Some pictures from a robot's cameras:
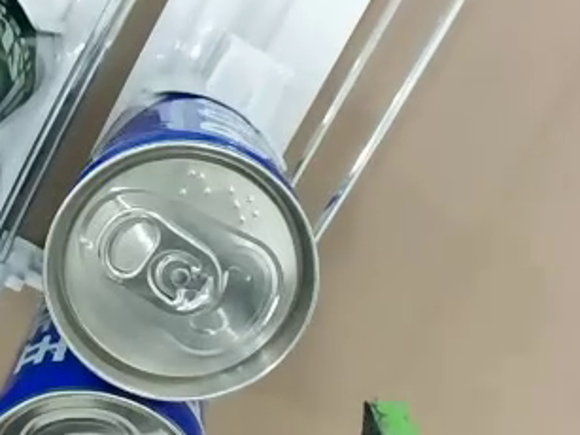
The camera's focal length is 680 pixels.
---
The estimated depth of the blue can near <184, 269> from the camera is 4.8 inches.
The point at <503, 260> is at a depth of 11.6 inches.
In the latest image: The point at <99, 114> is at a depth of 9.5 inches.
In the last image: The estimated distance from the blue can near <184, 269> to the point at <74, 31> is 5.7 inches.
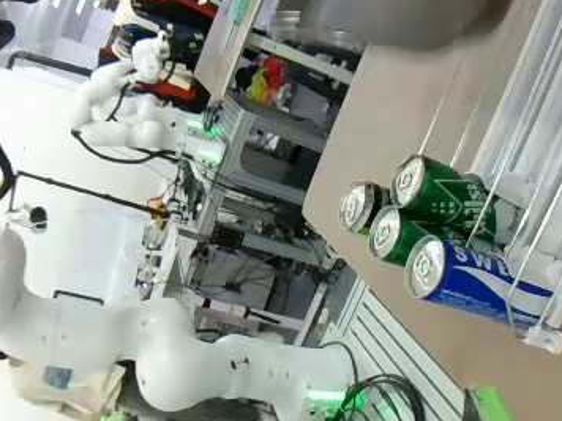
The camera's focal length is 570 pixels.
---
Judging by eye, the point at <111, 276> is 117.5 inches from the camera.
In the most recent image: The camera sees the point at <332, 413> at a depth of 38.5 inches.
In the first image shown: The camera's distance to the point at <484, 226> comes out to 11.4 inches.
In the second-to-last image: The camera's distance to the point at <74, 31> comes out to 9.1 inches.
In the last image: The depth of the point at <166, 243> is 112.8 inches.
